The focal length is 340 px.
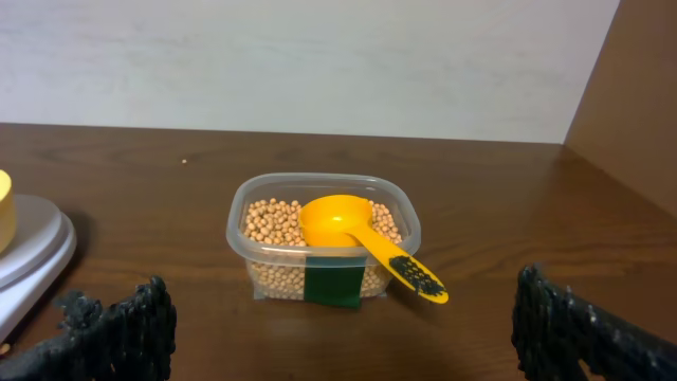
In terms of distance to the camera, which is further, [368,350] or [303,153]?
[303,153]

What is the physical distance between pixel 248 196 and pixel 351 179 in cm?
10.2

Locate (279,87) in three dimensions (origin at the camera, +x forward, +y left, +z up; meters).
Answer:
(0.568, 0.092, 0.168)

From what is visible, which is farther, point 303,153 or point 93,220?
point 303,153

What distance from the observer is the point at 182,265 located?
0.326 meters

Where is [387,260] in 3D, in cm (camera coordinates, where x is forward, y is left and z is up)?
(23.7, -3.6, -5.0)

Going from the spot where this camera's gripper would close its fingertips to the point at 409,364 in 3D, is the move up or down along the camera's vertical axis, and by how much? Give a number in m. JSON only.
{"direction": "down", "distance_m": 0.099}

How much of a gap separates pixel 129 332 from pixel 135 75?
0.568m

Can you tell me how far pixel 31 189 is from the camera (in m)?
0.408

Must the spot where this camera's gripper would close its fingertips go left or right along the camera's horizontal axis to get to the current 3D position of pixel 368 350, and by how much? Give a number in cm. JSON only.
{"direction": "right", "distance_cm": 2.6}

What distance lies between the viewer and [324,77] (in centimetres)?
56.7

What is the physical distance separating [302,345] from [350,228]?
99 mm

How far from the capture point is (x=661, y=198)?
1.646 feet

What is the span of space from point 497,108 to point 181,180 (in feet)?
1.798

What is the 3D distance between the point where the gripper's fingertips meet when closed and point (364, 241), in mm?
162

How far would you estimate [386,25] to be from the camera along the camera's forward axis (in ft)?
1.760

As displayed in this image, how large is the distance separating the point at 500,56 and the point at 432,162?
0.721 ft

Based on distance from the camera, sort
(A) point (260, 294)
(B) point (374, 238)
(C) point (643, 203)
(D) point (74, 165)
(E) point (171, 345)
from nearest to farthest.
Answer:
(E) point (171, 345) → (B) point (374, 238) → (A) point (260, 294) → (D) point (74, 165) → (C) point (643, 203)

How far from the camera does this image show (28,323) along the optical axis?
262 mm

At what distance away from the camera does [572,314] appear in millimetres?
70

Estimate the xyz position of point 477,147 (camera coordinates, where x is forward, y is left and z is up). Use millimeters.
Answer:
(629, -261, 75)

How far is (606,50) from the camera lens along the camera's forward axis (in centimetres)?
58.1

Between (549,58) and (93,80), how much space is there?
754 millimetres

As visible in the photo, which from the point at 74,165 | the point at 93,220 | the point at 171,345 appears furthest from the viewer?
the point at 74,165

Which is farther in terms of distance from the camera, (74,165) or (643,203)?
(643,203)

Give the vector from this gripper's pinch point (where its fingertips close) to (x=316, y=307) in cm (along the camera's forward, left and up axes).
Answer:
(20.3, 1.6, -6.8)

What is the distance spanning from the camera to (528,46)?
1.884ft
